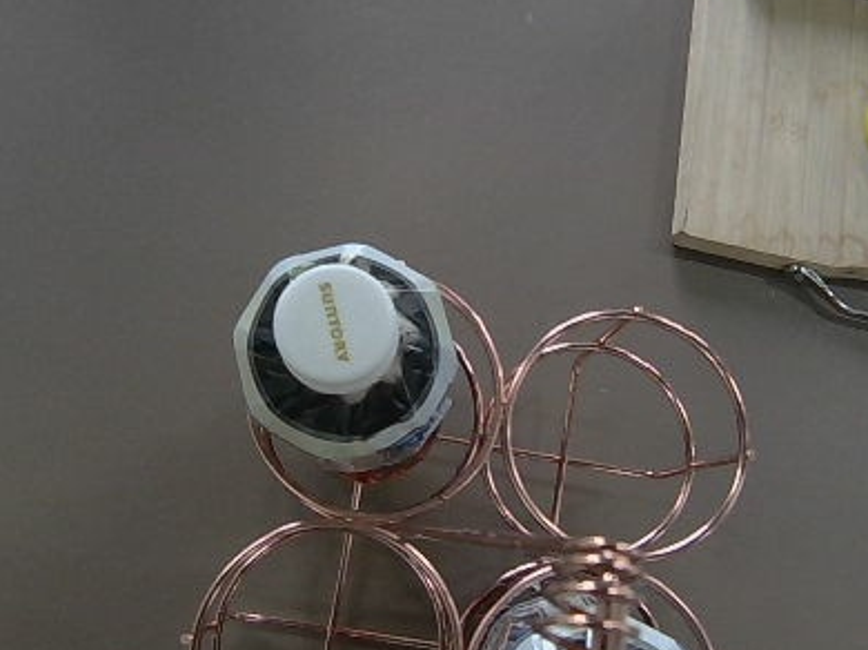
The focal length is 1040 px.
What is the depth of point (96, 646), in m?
0.428
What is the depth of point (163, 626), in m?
0.435
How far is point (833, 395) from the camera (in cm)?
52.2
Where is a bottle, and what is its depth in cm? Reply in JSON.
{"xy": [343, 348], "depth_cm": 30.5}
